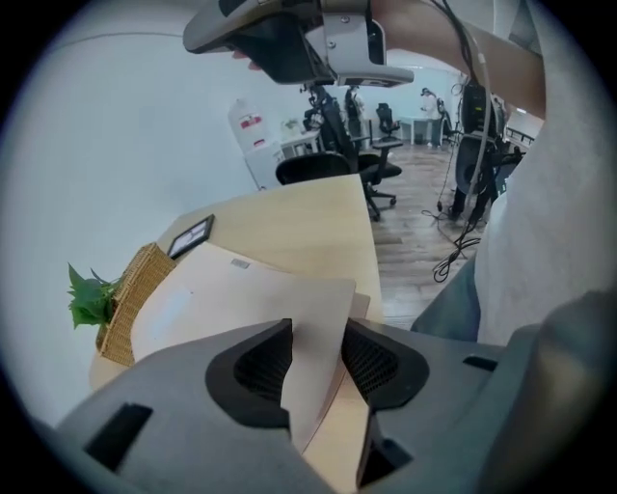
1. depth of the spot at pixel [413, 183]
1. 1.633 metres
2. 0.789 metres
1
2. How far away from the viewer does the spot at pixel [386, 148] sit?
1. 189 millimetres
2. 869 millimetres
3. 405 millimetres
2
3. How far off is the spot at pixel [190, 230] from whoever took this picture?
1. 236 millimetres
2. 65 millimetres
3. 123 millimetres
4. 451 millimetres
4
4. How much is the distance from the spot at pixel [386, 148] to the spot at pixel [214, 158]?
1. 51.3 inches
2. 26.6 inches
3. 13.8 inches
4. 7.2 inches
1
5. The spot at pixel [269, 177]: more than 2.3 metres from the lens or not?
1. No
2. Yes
1
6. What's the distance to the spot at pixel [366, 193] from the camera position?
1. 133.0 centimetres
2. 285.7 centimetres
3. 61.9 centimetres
1
